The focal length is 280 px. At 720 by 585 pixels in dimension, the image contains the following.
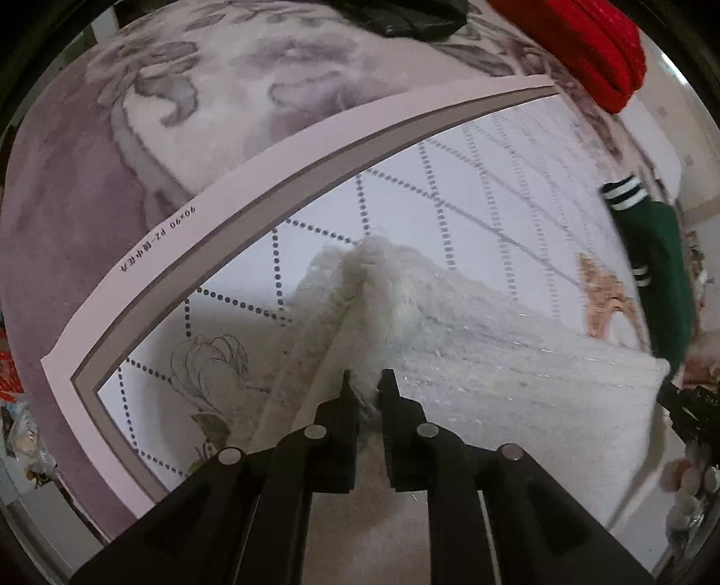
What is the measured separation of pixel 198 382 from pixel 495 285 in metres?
0.198

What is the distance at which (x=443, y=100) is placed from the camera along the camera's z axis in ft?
0.674

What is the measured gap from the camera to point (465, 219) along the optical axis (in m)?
0.183

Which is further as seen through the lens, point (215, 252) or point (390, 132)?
point (390, 132)

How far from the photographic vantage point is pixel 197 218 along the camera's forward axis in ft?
0.443

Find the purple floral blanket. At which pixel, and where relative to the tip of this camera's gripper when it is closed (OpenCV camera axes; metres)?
(179, 112), offset (-0.145, -0.185, 0.010)

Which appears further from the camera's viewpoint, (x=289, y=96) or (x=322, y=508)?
(x=289, y=96)

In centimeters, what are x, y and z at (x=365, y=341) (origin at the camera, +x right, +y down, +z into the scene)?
(0.1, 1.8, 12.8)

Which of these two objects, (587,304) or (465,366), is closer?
(465,366)

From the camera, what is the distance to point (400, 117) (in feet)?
0.611

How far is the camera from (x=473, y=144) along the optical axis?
7.99 inches

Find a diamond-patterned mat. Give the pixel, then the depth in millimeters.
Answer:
(450, 193), 184 millimeters

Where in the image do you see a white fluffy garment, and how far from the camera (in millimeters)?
(473,360), 154 millimeters

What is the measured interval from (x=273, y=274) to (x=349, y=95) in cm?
16.4

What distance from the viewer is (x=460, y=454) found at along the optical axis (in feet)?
0.216

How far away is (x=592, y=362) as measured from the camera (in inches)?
7.33

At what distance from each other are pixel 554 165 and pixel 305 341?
0.333 m

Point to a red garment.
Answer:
(585, 40)

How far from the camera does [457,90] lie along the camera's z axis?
0.217 m

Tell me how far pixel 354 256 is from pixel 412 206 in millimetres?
58

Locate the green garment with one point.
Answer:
[657,269]

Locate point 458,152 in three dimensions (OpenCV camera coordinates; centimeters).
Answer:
(7.9, -12.6, 19.5)
